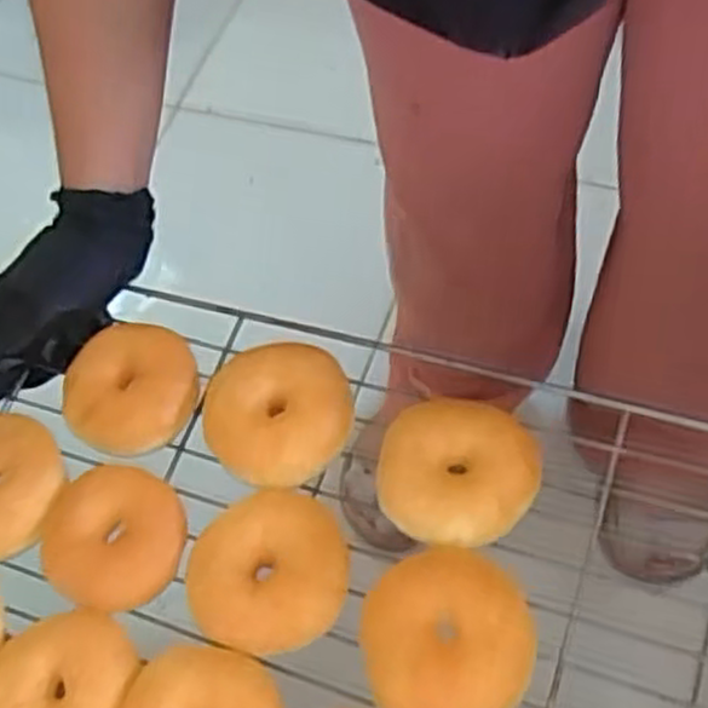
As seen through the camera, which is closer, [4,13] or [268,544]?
[268,544]

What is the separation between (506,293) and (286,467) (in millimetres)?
400

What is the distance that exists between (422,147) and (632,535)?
1.535ft

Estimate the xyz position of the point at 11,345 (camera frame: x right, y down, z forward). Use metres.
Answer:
(-0.175, -0.004, 0.446)

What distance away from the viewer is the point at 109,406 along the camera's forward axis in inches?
16.54

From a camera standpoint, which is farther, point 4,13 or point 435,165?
point 4,13

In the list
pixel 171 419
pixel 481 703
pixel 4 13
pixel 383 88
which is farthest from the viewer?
pixel 4 13

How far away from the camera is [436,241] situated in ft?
2.185

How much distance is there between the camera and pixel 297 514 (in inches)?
15.41

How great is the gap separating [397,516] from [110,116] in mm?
243

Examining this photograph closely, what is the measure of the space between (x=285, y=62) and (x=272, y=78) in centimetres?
2.9

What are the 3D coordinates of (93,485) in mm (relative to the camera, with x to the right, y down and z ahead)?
(-120, 61, 402)

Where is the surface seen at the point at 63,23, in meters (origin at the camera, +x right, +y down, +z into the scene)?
(-0.142, -0.158, 0.436)

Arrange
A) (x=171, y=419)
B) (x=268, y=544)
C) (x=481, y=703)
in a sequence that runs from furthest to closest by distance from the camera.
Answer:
(x=171, y=419), (x=268, y=544), (x=481, y=703)

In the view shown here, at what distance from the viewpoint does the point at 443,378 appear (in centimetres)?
91.7

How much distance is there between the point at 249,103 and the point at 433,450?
92.2 centimetres

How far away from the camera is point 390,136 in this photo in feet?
1.942

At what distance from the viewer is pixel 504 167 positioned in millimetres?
623

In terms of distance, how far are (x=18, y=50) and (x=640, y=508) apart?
1153mm

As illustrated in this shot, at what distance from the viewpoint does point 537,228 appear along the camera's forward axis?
2.305 ft

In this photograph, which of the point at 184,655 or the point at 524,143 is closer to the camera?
the point at 184,655

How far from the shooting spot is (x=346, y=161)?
1217 mm

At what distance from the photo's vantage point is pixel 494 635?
1.150 ft
